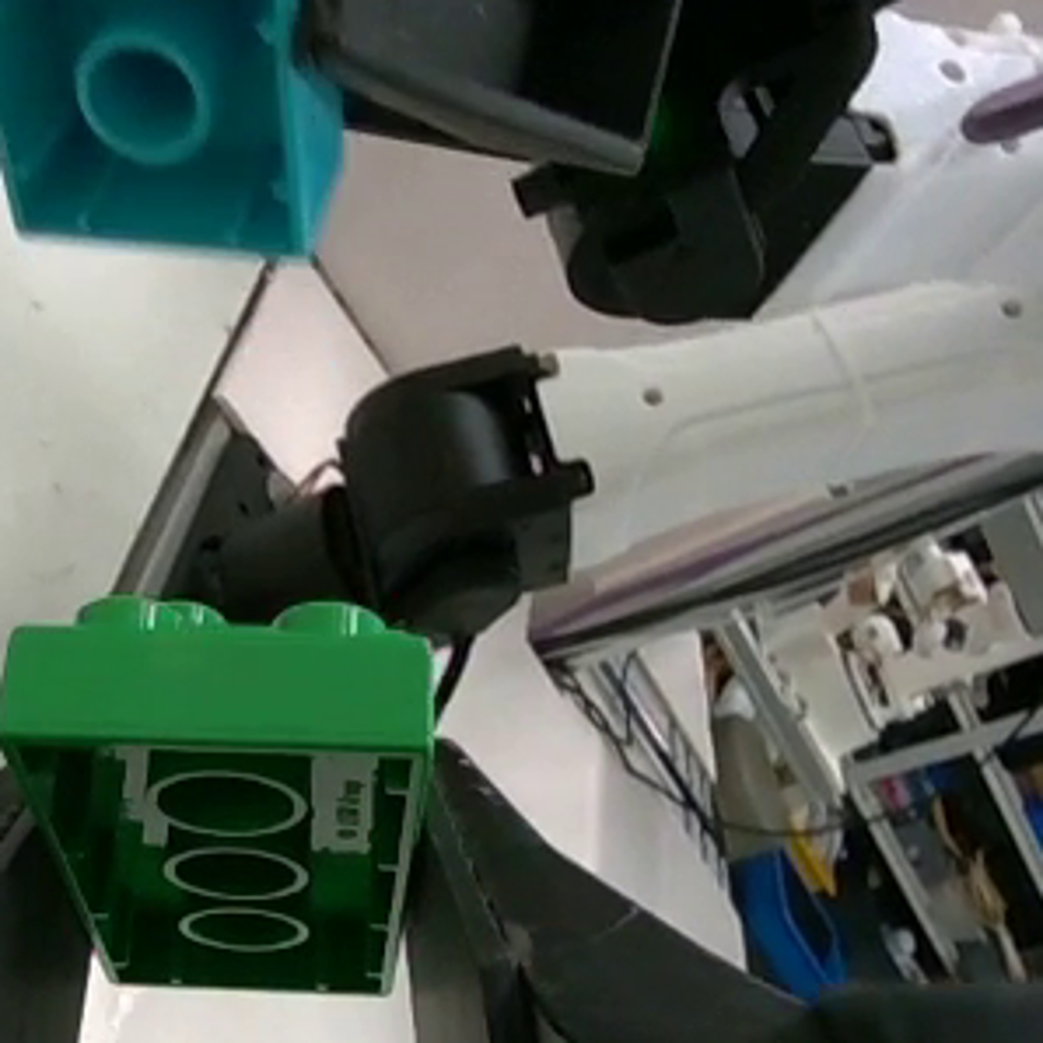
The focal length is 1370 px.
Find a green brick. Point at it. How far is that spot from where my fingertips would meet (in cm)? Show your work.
Where the fingertips would meet: pixel (268, 760), depth ≈ 14.9 cm
Green brick: pixel (232, 764), depth ≈ 11.2 cm
Ahead = object depth - fingertip depth = 11.2 - 14.9 = -3.7 cm
Right of the fingertips ≈ -0.1 cm
Down from the fingertips ≈ -0.4 cm
Distance = sqrt(ahead^2 + right^2 + down^2) = sqrt((-3.7)^2 + (-0.1)^2 + (-0.4)^2) = 3.7 cm
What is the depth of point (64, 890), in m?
0.122
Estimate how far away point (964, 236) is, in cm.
35.3
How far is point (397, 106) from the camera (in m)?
0.141
